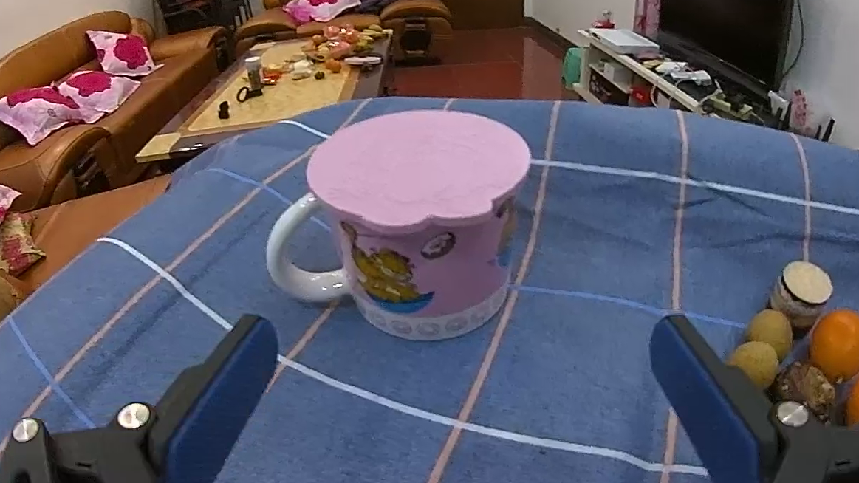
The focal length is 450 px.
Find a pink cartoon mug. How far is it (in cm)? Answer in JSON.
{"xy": [419, 232], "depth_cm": 17.2}
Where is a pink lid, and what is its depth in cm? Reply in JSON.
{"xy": [417, 169], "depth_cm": 19.3}
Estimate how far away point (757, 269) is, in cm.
22.7
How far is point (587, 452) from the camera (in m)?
0.154
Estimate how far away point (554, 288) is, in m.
0.239
